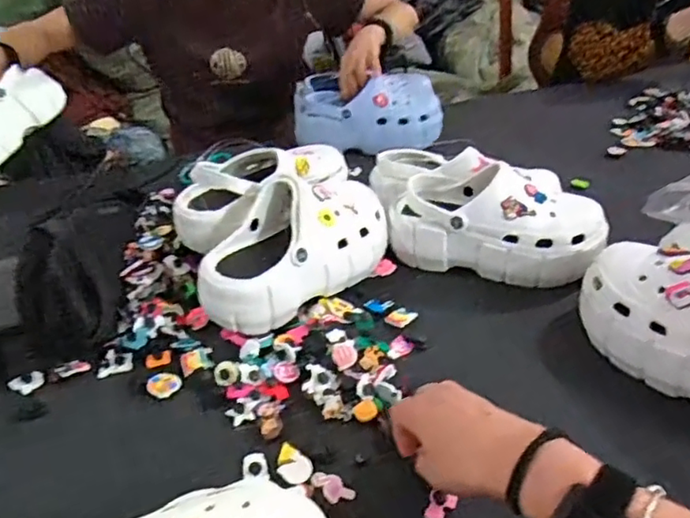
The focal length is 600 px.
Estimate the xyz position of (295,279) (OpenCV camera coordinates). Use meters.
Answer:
(-0.051, 0.022, 0.625)

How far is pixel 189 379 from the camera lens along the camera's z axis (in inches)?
23.06

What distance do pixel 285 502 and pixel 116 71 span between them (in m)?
2.23

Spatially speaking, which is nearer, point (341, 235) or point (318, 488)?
point (318, 488)

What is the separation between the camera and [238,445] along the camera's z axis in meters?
0.52

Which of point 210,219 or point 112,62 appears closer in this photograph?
point 210,219

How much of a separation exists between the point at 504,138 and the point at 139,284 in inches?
38.46

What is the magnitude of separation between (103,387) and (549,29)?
1551 millimetres

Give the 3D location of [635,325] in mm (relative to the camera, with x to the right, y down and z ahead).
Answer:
(266, 61, 548)

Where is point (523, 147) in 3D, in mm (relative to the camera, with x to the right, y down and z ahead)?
(402, -251, 1349)

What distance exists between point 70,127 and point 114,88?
34.9cm

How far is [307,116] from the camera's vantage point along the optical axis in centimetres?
100.7

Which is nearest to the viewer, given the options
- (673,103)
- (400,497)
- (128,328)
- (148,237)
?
(400,497)

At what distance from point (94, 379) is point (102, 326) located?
0.189 feet

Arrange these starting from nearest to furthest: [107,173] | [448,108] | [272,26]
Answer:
[272,26]
[448,108]
[107,173]

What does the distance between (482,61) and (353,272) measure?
7.765ft

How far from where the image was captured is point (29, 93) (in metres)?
0.91

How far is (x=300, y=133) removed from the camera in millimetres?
1019

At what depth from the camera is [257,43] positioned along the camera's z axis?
1.22 meters

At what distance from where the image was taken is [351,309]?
662 millimetres

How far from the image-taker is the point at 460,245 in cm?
69.0

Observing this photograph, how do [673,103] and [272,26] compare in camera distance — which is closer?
[673,103]

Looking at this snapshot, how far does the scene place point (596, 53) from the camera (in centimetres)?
126.5
